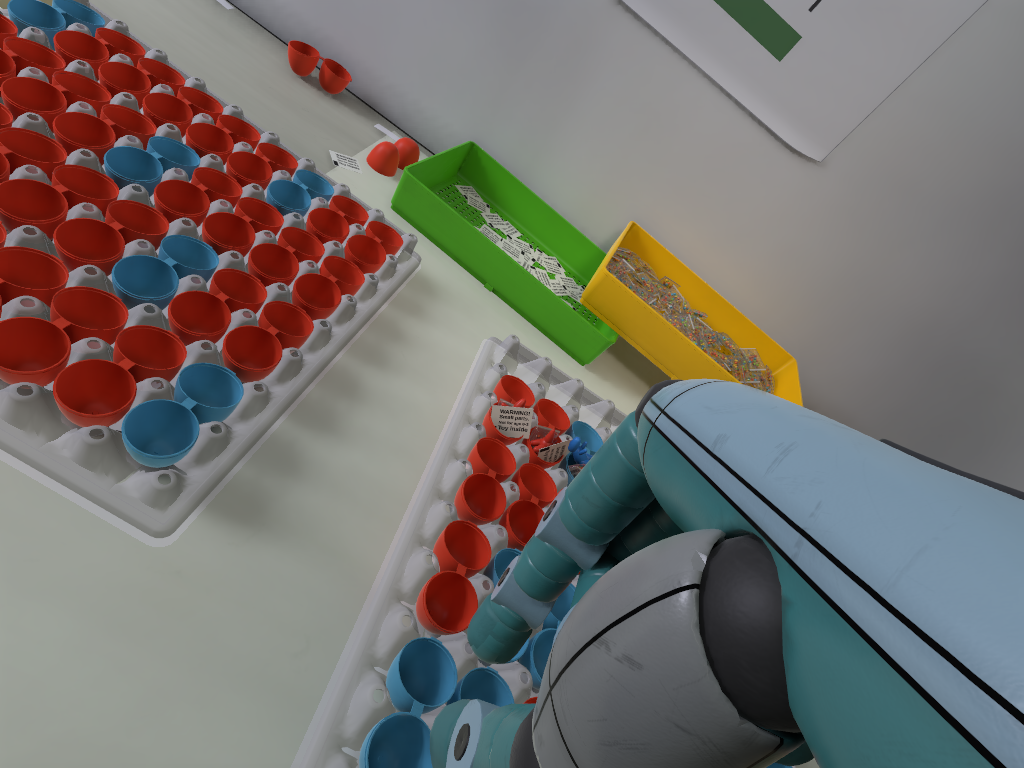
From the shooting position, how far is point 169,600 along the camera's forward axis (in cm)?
24.8

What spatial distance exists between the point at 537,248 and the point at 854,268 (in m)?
0.343

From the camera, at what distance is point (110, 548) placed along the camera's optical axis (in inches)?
9.74

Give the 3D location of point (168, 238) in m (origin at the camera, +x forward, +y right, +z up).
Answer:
(0.337, -0.199, 0.084)

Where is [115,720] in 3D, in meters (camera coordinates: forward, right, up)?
(0.215, -0.147, -0.124)

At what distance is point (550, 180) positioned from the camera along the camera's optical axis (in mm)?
645

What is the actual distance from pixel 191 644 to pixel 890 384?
0.749m

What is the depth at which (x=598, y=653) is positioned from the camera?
0.090m

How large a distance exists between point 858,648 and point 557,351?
48.5 centimetres

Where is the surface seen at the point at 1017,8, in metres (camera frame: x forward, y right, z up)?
(0.479, 0.416, 0.309)

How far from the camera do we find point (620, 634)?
8.8 cm

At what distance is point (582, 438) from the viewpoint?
1.509 feet

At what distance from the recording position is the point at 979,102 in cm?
52.1

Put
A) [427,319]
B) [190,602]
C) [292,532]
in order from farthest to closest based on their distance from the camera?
1. [427,319]
2. [292,532]
3. [190,602]

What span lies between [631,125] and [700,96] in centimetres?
6.9

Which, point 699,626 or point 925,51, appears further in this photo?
point 925,51

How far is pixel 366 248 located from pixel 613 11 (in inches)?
13.08

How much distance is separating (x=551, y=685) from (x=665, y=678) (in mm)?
26

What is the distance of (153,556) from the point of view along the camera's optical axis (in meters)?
0.255

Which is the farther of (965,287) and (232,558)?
(965,287)

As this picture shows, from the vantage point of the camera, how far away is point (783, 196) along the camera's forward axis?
23.68 inches

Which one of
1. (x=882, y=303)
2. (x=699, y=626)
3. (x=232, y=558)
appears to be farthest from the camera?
(x=882, y=303)

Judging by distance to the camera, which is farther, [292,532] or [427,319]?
[427,319]
